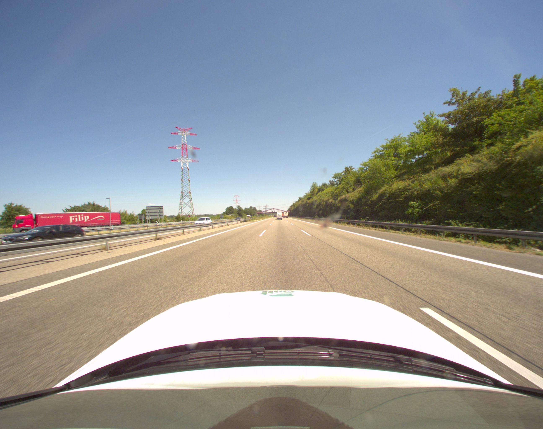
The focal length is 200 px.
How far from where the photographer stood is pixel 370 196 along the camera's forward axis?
2883 cm

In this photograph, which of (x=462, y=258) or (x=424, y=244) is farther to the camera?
(x=424, y=244)

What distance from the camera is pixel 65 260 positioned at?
759 cm

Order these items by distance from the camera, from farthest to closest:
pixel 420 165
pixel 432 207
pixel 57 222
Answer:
pixel 57 222 > pixel 420 165 > pixel 432 207

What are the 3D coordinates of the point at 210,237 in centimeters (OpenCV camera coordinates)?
(-472, 174, 1486)

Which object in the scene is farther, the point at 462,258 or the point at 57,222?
the point at 57,222

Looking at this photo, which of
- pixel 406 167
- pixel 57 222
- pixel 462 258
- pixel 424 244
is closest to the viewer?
pixel 462 258

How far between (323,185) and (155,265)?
76171 millimetres

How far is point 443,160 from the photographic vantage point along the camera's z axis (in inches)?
906

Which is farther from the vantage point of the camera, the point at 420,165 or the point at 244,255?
the point at 420,165

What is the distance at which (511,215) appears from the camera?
10574 mm

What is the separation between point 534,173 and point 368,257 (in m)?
10.3

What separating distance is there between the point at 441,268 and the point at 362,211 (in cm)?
2629

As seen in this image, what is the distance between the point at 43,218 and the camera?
41.3 metres

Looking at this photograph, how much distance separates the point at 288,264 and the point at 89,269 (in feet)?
19.0

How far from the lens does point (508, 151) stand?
1168cm

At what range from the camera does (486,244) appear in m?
9.12

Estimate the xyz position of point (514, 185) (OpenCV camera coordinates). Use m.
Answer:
(12.98, -1.47, 11.02)

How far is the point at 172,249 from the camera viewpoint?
368 inches

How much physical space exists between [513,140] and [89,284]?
20153 millimetres

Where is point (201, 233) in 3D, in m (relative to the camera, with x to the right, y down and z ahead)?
(-6.90, 1.82, 18.96)

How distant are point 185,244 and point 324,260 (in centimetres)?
800

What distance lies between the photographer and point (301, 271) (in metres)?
5.43
